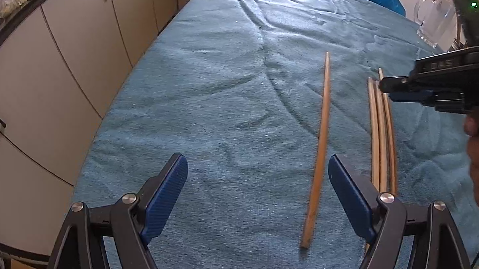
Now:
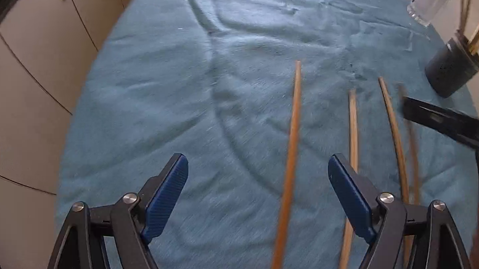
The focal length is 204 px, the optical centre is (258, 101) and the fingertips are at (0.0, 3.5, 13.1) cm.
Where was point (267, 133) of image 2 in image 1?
[306, 92]
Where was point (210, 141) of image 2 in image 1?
[263, 91]
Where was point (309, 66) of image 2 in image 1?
[335, 57]
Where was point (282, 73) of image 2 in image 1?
[315, 58]
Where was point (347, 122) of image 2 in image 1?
[366, 96]
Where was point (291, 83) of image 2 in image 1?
[323, 65]
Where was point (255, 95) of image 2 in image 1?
[296, 68]
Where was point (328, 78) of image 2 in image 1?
[349, 67]
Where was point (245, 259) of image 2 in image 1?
[286, 187]
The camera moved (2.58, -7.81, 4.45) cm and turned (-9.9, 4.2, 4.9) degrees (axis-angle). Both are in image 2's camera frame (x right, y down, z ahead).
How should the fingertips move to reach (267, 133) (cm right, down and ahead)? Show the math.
In image 1: (306, 92)
Lens distortion: small
Corrected for the turn = (306, 92) rotated by (9.9, -4.2, -4.9) degrees = (289, 53)
Shift in y = 53 − 133 = -80 px
Pixels from centre = 53 − 101 = -48 px
Depth = (focal length × move down − pixels from centre × move ahead) / shift = (204 × (-7.81) − (-48) × 4.45) / (-80) = (-1593.24 − (-213.6)) / (-80) = -1379.64 / (-80) = 17.2 cm
Right of the camera = (x − centre x) × depth / focal length = (267 − 258) × 17.2 / 204 = 0.8 cm
Down from the camera = (y − centre y) × depth / focal length = (133 − 101) × 17.2 / 204 = 2.7 cm
From the fingertips = (right, down, depth) − fingertips = (0.8, 2.7, 17.2) − (0.0, 3.5, 13.1) = (0.8, -0.8, 4.1) cm
Between the fingers? no
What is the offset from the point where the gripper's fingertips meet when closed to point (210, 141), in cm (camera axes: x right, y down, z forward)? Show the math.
In image 1: (263, 91)
Lens distortion: small
Corrected for the turn = (263, 91) rotated by (9.9, -4.2, -4.9) degrees = (246, 55)
Shift in y = 55 − 141 = -86 px
Pixels from centre = 55 − 101 = -46 px
Depth = (focal length × move down − pixels from centre × move ahead) / shift = (204 × (-7.81) − (-46) × 4.45) / (-86) = (-1593.24 − (-204.7)) / (-86) = -1388.54 / (-86) = 16.1 cm
Right of the camera ≈ -3.9 cm
Down from the camera ≈ 3.3 cm
From the fingertips = (right, down, depth) − fingertips = (-3.9, 3.3, 16.1) − (0.0, 3.5, 13.1) = (-3.9, -0.2, 3.0) cm
Between the fingers? no
